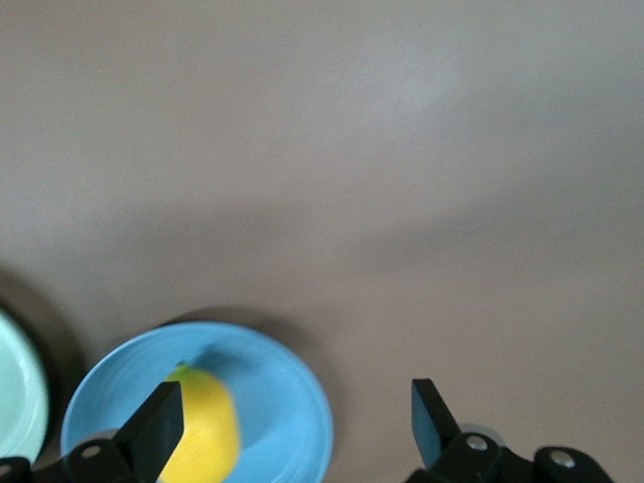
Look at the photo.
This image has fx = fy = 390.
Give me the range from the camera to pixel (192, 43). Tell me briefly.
From where the picture was taken, pixel (192, 43) is about 26.5 centimeters away.
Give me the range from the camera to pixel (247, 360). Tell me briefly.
From where the picture was taken, pixel (247, 360) is about 30.9 centimeters away.
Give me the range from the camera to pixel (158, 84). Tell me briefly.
From where the picture was taken, pixel (158, 84) is about 26.7 centimeters away.
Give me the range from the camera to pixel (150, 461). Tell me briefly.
From where the picture was taken, pixel (150, 461) is about 12.0 centimeters away.
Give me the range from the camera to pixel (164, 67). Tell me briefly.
From where the picture was taken, pixel (164, 67) is about 26.6 centimeters away.
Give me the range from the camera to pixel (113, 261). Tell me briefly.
From where the picture was taken, pixel (113, 261) is about 28.8 centimeters away.
